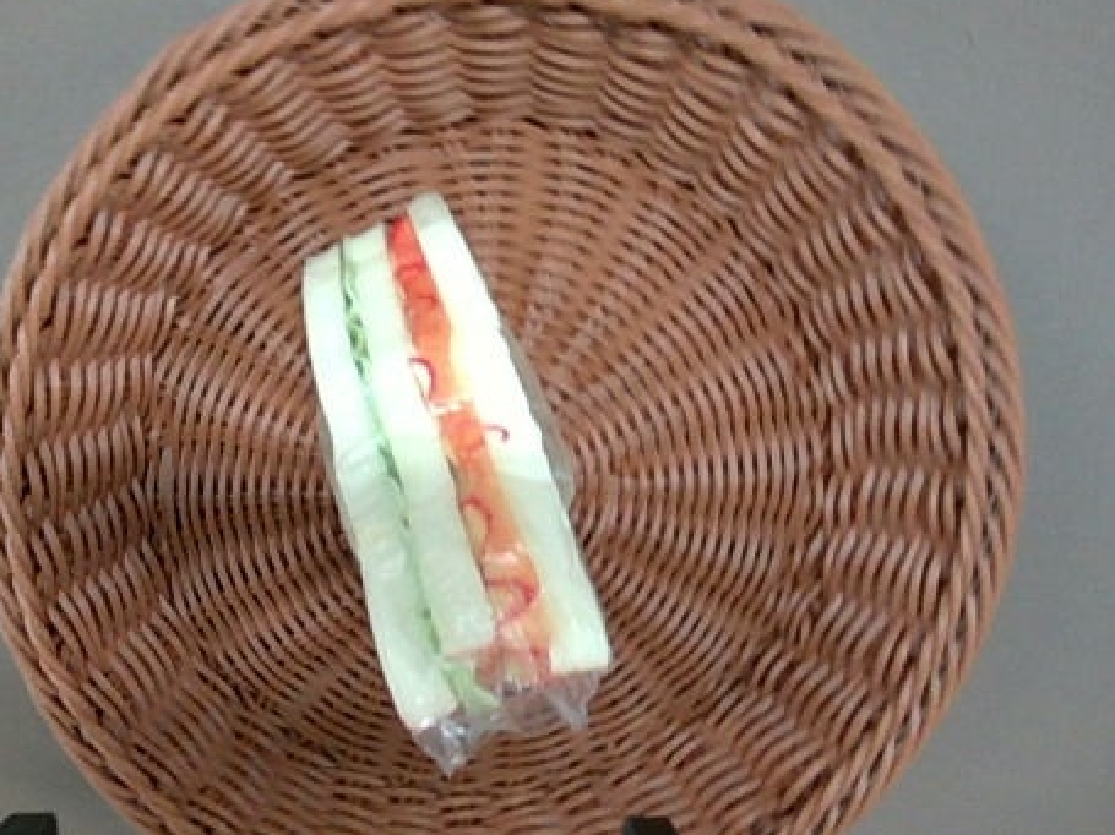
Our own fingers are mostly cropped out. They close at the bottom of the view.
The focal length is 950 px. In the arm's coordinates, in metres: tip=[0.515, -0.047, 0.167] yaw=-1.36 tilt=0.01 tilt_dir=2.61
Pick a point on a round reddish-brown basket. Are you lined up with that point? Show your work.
Round reddish-brown basket: at (731, 250)
Going straight down, the gripper lands at: (384, 594)
Gap right in the image ≈ 0.109 m
Gap up in the image ≈ 0.113 m
Image right, in the arm's axes = (cos(yaw), sin(yaw)) = (cos(-1.36), sin(-1.36)) = (0.209, -0.978)
Image up, in the arm's axes = (-sin(yaw), cos(yaw)) = (0.978, 0.209)
Move = gap right × image right + gap up × image up = 0.109 × (0.209, -0.978) + 0.113 × (0.978, 0.209) = (0.133, -0.083) m
Target = tip + move = (0.515, -0.047) + (0.133, -0.083) = (0.648, -0.130) m
Length of the move = √(0.133² + (-0.083)²) = 0.157 m
Lined up (within 0.02 m)? 0.157 ≥ 0.02, so no
